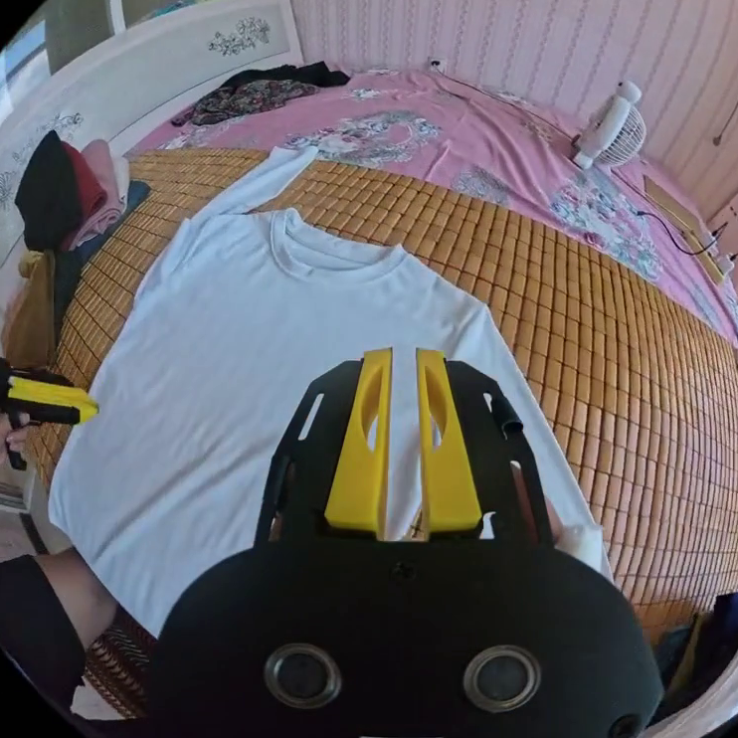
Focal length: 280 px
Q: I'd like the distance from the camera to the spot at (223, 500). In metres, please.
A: 0.25 m
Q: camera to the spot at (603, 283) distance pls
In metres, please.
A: 0.33 m
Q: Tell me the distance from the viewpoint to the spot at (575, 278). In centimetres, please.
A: 34 cm
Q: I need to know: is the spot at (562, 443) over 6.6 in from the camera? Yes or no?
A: Yes
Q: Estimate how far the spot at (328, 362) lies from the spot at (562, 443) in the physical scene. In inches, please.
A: 11 in
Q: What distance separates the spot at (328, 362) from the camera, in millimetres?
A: 301 mm
